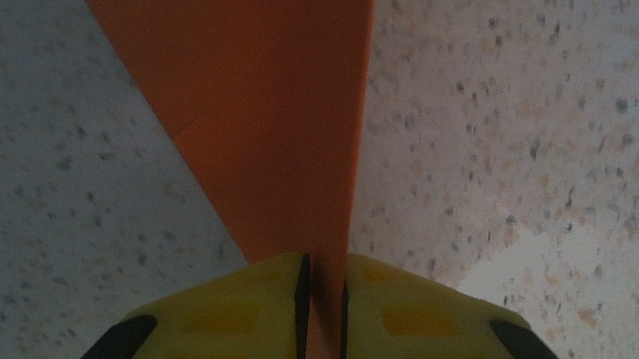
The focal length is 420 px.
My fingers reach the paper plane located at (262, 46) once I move 1.6 centimeters left, 4.1 centimeters up and 3.6 centimeters forward.
